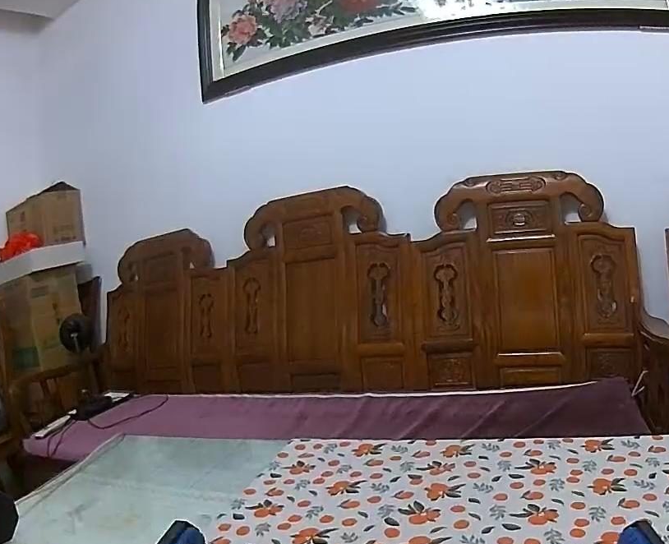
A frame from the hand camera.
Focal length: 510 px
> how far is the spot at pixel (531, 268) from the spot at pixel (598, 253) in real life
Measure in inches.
8.4 in
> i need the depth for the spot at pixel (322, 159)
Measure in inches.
69.7 in
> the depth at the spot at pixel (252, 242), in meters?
1.868 m
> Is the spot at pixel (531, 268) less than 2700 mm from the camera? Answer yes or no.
yes
